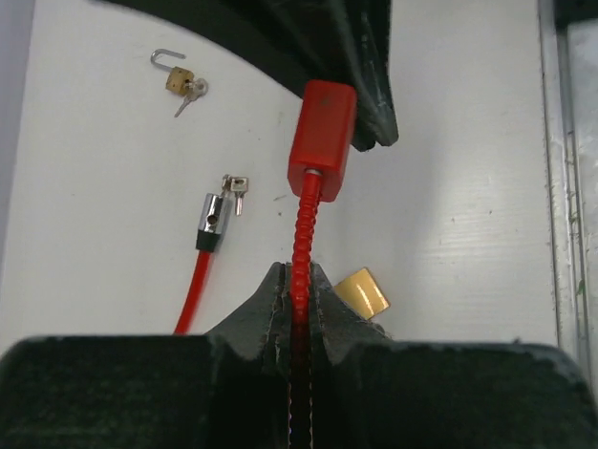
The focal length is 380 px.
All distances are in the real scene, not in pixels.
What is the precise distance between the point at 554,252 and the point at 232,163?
310mm

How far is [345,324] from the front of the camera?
0.284 feet

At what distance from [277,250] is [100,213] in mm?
264

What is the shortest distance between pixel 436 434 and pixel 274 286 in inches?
3.45

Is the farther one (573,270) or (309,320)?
(573,270)

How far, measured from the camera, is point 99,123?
0.51 m

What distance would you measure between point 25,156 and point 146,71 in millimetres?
253

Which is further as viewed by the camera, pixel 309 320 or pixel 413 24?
pixel 413 24

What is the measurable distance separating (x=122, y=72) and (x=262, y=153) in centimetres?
26.2

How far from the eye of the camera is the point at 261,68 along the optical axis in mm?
130

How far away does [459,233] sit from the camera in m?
0.31

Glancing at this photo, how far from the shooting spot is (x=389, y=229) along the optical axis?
33.3 centimetres

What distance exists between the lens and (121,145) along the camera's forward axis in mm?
487

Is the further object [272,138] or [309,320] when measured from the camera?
[272,138]

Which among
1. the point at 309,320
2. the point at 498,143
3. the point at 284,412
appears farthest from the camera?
the point at 498,143

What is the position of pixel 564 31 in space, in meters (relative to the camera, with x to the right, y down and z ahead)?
(0.214, -0.156, 0.301)

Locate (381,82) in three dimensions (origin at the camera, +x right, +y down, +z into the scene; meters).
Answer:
(0.034, -0.058, 0.152)

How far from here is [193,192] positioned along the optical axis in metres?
0.43

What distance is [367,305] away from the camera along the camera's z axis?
31.6 centimetres

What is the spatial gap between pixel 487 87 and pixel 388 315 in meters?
0.21

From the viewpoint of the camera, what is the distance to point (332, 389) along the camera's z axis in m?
0.04

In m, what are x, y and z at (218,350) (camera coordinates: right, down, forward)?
(-0.007, 0.011, 0.034)

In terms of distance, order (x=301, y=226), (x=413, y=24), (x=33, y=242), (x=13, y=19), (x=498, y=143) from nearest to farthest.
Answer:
(x=301, y=226)
(x=498, y=143)
(x=413, y=24)
(x=33, y=242)
(x=13, y=19)
